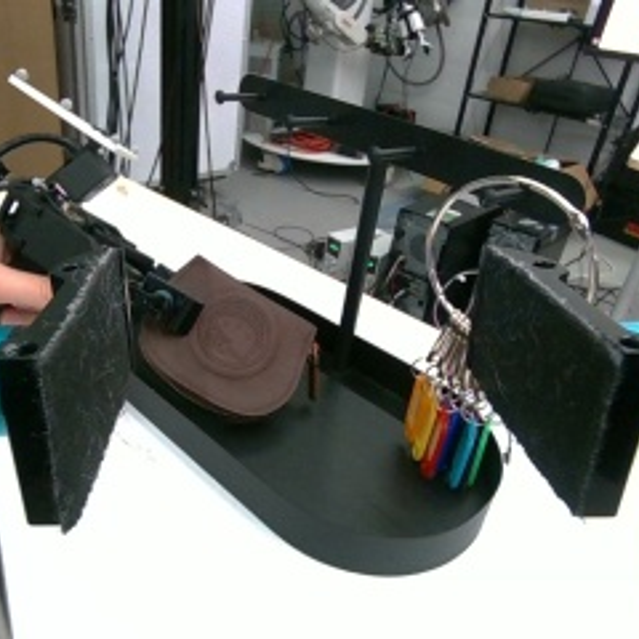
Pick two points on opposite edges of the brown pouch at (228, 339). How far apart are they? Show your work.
Real size ≈ 8.3 cm
Endpoints: (192, 400), (257, 293)
Size in the image = √((257 − 192)² + (400 − 293)²) = 125 px
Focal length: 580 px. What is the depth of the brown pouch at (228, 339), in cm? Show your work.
Distance from the camera = focal length × real size / size in the image = 580 × 8.3 / 125 = 38.5 cm
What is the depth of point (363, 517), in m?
0.321
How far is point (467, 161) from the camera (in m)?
0.298
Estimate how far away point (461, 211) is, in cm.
164.7
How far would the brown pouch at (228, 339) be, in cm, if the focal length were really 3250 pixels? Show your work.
Distance from the camera = focal length × real size / size in the image = 3250 × 8.3 / 125 = 215.8 cm
